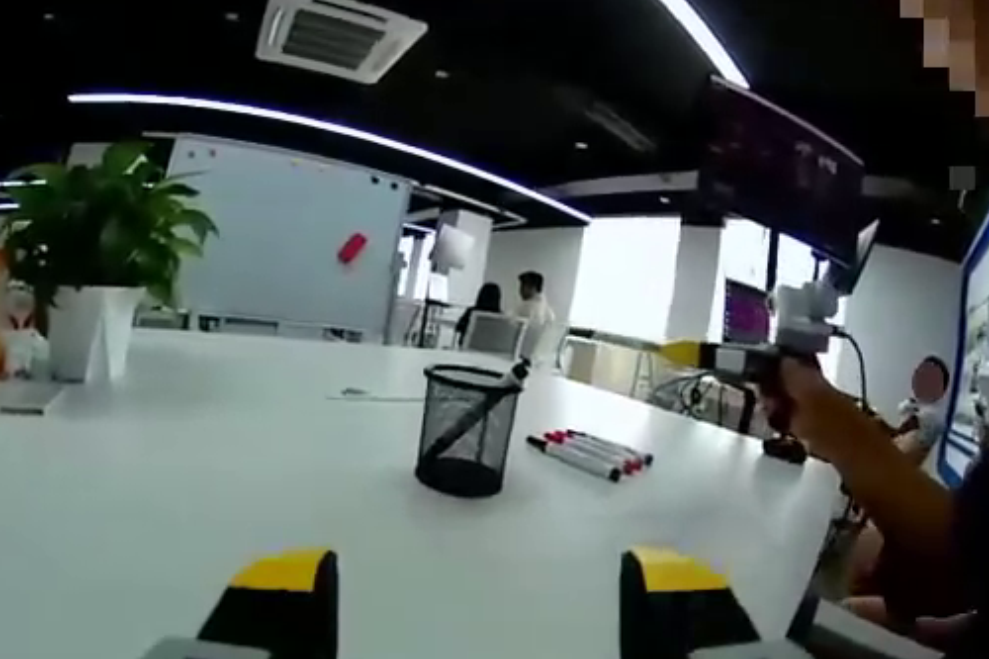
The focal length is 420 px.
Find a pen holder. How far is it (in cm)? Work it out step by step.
Position in the image: (469, 402)
Edges: (422, 427), (508, 436)
Size in pixels = √((508 - 422)² + (436 - 427)²) = 86 px
True size ≈ 7.4 cm
Depth = focal length · true size / size in pixels = 420 · 7.4 / 86 = 36.1 cm
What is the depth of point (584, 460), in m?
0.462
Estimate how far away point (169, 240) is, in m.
0.473
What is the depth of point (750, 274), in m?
3.643
